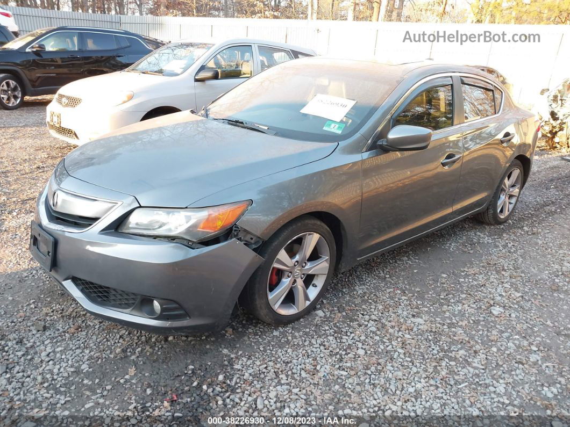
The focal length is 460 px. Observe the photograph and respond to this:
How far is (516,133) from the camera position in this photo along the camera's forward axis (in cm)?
466

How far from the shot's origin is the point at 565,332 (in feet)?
10.7

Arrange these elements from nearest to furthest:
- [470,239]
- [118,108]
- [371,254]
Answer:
[371,254], [470,239], [118,108]

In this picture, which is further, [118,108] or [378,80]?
[118,108]

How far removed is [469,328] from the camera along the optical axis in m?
3.23

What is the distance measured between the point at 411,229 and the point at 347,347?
1256 mm

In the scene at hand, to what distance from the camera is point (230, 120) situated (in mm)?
3645

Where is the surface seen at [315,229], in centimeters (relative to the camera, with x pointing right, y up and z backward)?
(20, -10, -292)

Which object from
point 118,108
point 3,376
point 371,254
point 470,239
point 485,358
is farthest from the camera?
point 118,108

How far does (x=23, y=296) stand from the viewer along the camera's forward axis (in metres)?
3.13

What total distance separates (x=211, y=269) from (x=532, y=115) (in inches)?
168

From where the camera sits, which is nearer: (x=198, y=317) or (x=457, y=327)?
(x=198, y=317)

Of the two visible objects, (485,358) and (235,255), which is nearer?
(235,255)

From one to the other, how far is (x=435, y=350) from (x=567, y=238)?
2880 mm

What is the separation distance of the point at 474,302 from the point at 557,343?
2.01 ft

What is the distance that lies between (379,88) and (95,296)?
2.44 meters

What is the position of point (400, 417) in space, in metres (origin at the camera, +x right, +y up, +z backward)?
(0.61, -1.07, -2.43)

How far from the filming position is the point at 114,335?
9.25 ft

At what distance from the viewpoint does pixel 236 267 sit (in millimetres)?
2502

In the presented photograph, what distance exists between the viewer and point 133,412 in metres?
2.29

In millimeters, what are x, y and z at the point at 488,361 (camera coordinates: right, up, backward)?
(1278, -931, -2894)

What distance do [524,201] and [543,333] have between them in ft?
10.8

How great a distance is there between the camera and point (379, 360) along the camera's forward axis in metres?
2.82
